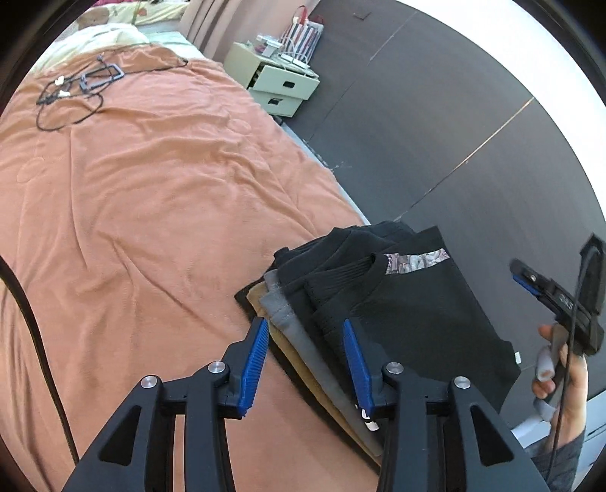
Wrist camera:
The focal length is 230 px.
Give the 3D distance separating the orange cover at 133,197 and the folded black garment at 417,303. [centimeters] Answer: 33 cm.
The folded black garment at 417,303 is how far from the camera? [centimeters] Answer: 23 cm.
Which is nearer to us in this shot, the orange cover at 133,197 or pixel 342,166? Answer: The orange cover at 133,197.
10 cm — is pixel 119,339 closer than that to the camera? (Y/N) Answer: N.
